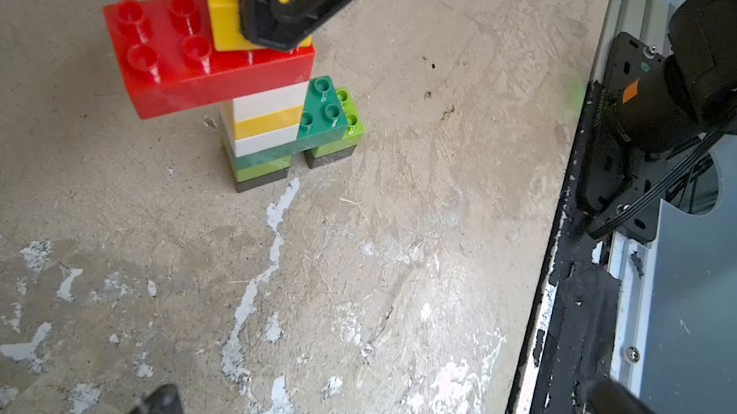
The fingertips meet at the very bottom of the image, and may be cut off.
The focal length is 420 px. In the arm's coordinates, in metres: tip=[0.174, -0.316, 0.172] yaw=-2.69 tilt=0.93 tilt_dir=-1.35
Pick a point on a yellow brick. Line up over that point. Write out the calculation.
Yellow brick: pixel (280, 120)
Where the gripper would land: (310, 386)
Offset right in the picture ≈ -0.032 m
Offset up in the picture ≈ 0.106 m
Picture right, in the arm's axes = (cos(yaw), sin(yaw)) = (cos(-2.69), sin(-2.69)) = (-0.900, -0.436)
Picture up, in the arm's axes = (-sin(yaw), cos(yaw)) = (0.436, -0.900)
Move = offset right × picture right + offset up × picture up = -0.032 × (-0.900, -0.436) + 0.106 × (0.436, -0.900) = (0.075, -0.081) m
Target = tip + move = (0.174, -0.316) + (0.075, -0.081) = (0.249, -0.397) m
Distance to move = √(0.075² + (-0.081)²) = 0.110 m
Lined up already (within 0.02 m)? 0.110 ≥ 0.02, so no
